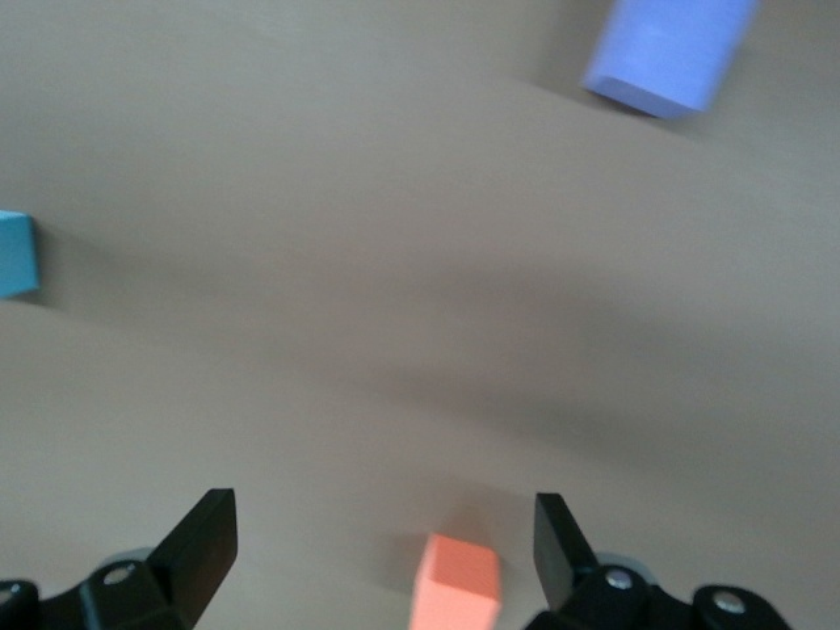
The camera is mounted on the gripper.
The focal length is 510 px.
Which object is closer to the gripper's fingertips in 3D space, the blue block near (x=15, y=253) or the orange block near (x=456, y=583)? -> orange block
gripper needs to back off from the purple block near (x=672, y=51) — up or down in the frame? -> down
Pick the blue block near (x=15, y=253) as your reference: is the purple block near (x=672, y=51) to the left or to the right in the frame? -> right
Answer farther or closer: relative to the camera, which way must the orange block near (x=456, y=583) move to reach the purple block near (x=672, y=51)? -> closer
